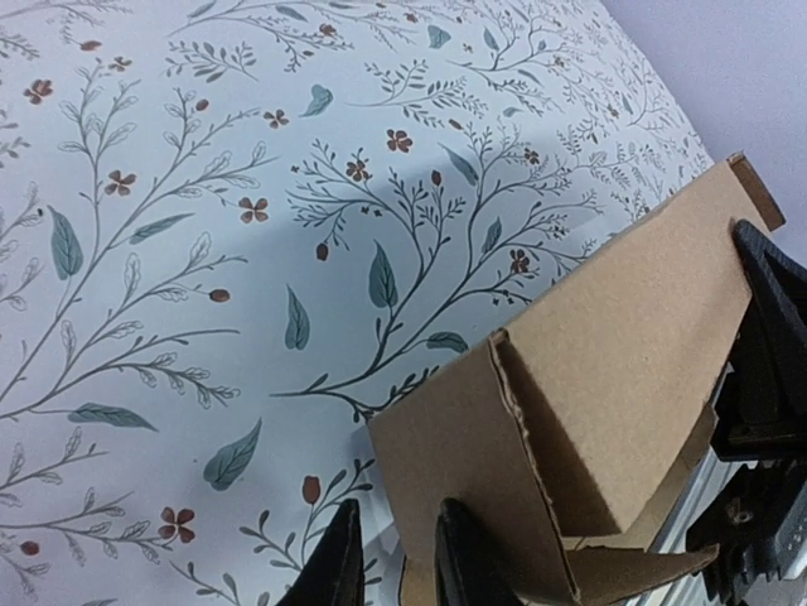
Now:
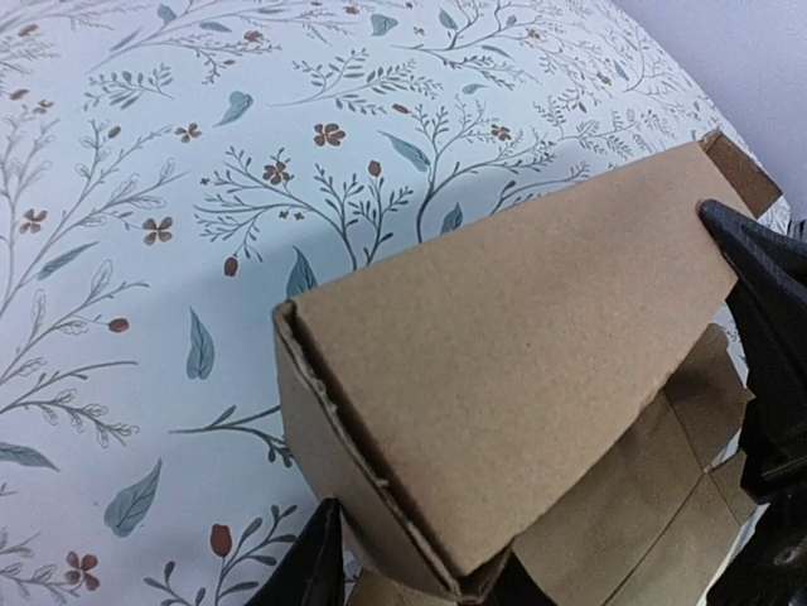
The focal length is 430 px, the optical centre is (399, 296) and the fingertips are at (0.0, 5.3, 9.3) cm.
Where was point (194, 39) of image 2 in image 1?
[273, 22]
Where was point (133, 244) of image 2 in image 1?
[230, 220]
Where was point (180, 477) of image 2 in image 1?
[278, 435]
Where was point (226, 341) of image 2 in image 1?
[319, 317]
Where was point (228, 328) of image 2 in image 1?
[321, 306]
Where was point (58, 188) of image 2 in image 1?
[146, 153]
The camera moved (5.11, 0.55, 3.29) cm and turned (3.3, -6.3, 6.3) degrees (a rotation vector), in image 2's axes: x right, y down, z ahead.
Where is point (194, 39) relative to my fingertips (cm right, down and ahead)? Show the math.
Match in image 1: (273, 22)
Lens distortion: too large to triangulate
Depth by eye ≈ 20.2 cm
Right of the camera ≈ -12.0 cm
Down from the camera ≈ -15.1 cm
From the fingertips = (right, down, depth) − fingertips = (-12.0, -15.1, 20.2) − (0.0, 5.3, 9.3) = (-12.0, -20.4, 10.9) cm
Would the fingertips close on that exact spot? no
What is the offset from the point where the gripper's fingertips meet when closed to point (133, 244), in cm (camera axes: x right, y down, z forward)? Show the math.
Match in image 1: (230, 220)
Lens distortion: too large to triangulate
Depth by eye ≈ 14.9 cm
Right of the camera ≈ -10.7 cm
Down from the camera ≈ -2.1 cm
From the fingertips = (right, down, depth) − fingertips = (-10.7, -2.1, 14.9) − (0.0, 5.3, 9.3) = (-10.7, -7.4, 5.6) cm
Would the fingertips close on that exact spot? no
